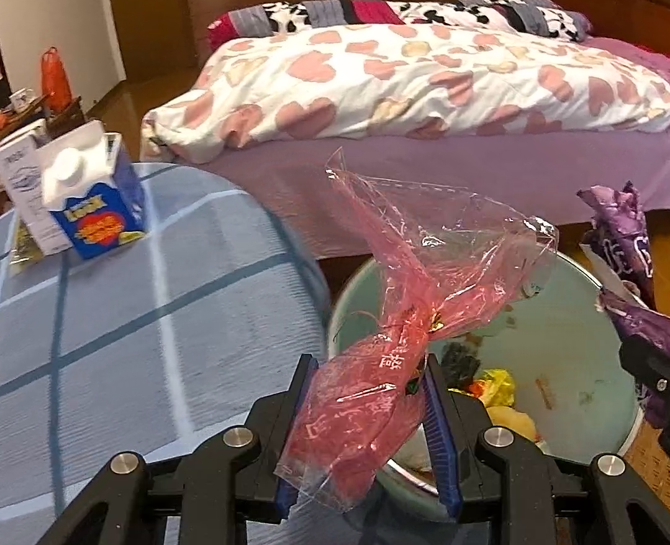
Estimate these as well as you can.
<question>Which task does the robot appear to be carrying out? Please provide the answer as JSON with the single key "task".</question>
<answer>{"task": "discarding rubbish into a bin"}</answer>
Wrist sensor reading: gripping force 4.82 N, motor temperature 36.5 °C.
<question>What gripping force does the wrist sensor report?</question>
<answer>4.82 N</answer>
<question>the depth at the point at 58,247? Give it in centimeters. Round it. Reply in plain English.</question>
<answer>The camera is 32 cm from the point at 58,247.</answer>
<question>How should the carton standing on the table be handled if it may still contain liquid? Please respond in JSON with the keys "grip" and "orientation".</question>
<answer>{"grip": "gentle, on opposite sides, without squeezing", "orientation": "upright"}</answer>
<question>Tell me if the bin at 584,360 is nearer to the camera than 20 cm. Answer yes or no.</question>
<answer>no</answer>
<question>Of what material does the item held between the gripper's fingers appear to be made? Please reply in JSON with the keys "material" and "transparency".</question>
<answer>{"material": "thin plastic film", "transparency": "partly see-through"}</answer>
